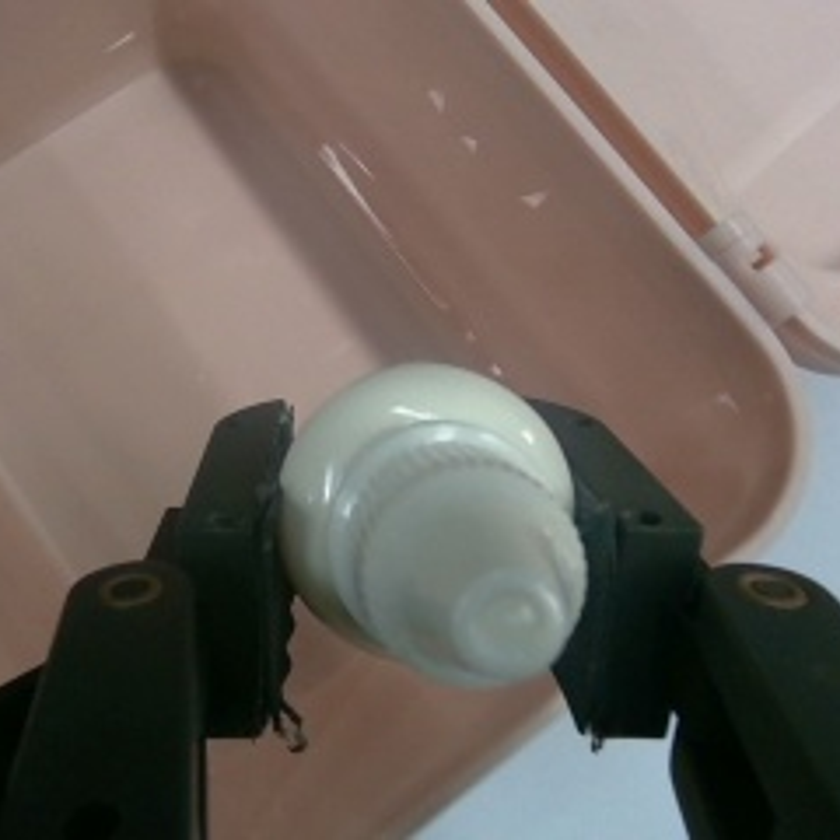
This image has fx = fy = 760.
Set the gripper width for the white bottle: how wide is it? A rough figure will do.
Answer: ~3 cm
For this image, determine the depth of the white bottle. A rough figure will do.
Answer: ~7 cm
